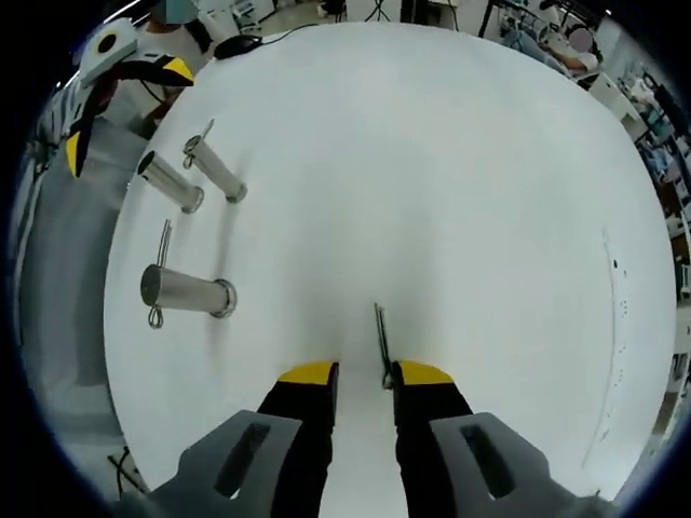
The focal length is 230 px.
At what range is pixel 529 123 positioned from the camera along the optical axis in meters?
0.167

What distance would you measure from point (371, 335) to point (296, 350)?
46 mm

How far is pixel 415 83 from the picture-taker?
180mm

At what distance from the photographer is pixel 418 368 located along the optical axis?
99mm

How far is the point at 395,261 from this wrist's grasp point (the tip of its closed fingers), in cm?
6.5

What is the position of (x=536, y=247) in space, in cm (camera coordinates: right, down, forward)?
(13.5, -1.0, 13.4)

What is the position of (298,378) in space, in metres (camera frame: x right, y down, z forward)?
(-0.026, 0.051, 0.088)

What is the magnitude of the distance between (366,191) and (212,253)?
0.390ft

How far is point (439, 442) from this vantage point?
0.152 ft

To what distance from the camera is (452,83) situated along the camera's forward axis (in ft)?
0.594

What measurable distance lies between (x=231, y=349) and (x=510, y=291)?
0.617 feet

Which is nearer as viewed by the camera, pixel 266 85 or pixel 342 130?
pixel 342 130

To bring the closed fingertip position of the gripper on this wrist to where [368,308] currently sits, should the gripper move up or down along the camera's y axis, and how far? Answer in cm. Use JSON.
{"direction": "up", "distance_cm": 3.5}

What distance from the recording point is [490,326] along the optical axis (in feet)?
0.404

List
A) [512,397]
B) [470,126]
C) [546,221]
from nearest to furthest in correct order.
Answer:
[512,397] < [546,221] < [470,126]

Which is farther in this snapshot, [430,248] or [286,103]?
[286,103]

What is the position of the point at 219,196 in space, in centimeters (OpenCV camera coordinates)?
(-11.0, -5.2, 15.3)

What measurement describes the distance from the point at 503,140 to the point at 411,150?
9.9 centimetres

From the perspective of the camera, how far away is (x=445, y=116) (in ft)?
0.544

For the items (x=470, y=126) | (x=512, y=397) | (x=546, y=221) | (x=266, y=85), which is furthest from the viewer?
(x=266, y=85)

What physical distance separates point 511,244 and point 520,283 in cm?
2.8

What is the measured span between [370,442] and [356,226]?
13.9 centimetres

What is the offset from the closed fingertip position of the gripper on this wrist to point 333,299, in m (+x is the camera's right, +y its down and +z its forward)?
(-0.018, -0.040, 0.006)

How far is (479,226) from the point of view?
13.9 centimetres

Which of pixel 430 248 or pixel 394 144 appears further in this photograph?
pixel 394 144

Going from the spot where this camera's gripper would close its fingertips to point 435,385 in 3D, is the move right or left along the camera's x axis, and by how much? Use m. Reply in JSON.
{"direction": "right", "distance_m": 0.029}

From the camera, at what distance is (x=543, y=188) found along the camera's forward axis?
5.74 inches
